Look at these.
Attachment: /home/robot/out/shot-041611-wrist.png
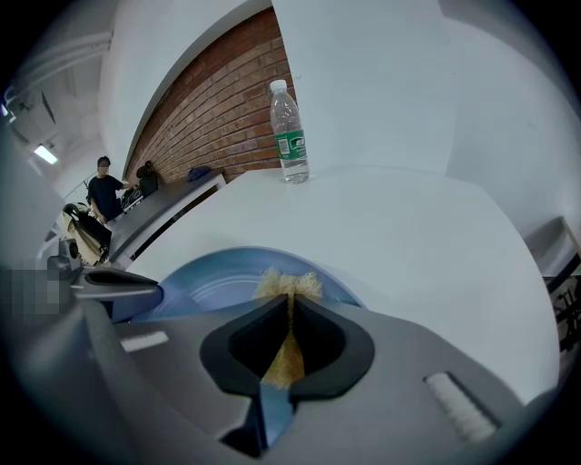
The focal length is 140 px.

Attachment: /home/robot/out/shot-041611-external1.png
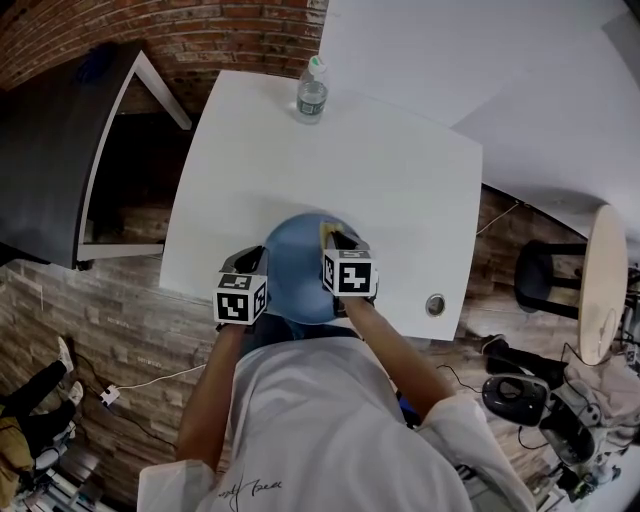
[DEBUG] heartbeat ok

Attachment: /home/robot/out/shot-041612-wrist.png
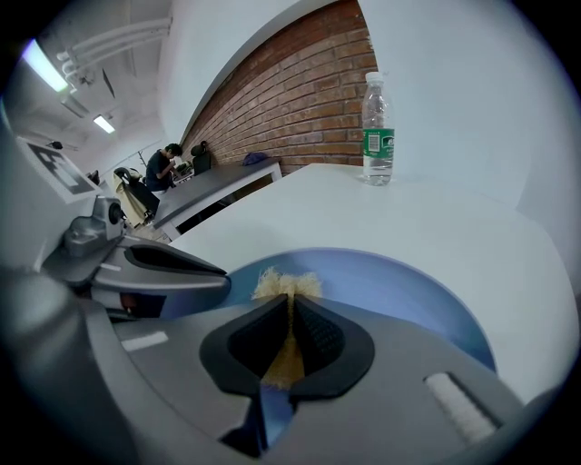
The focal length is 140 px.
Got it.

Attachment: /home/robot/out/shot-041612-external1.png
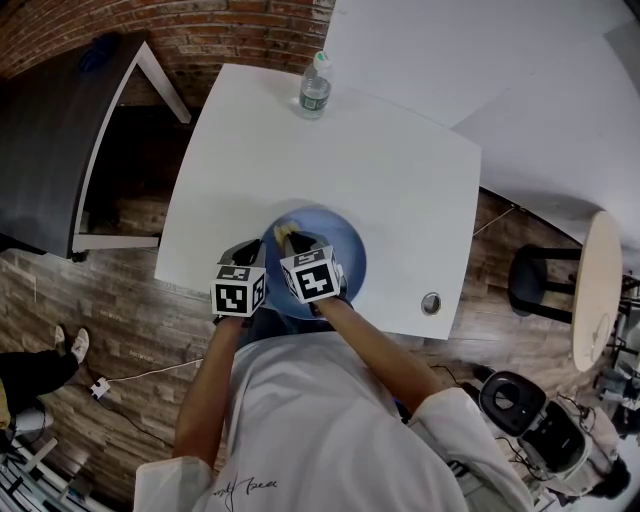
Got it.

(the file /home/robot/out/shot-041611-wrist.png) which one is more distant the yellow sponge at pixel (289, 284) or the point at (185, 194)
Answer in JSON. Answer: {"result": "point at (185, 194)"}
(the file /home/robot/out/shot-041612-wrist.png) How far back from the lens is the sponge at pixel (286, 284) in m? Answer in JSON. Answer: {"result_m": 0.121}
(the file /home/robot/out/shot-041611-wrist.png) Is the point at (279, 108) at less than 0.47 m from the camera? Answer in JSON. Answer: {"result": true}
